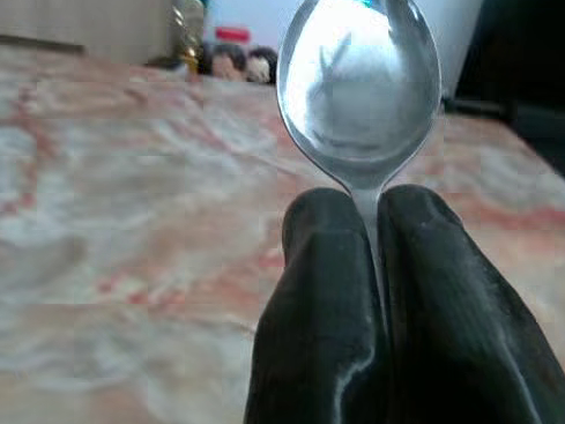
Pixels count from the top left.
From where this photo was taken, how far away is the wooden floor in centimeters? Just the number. no wooden floor visible
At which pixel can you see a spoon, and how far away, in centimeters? 359,79, 11.8 cm
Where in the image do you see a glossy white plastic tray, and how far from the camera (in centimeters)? no glossy white plastic tray in this image
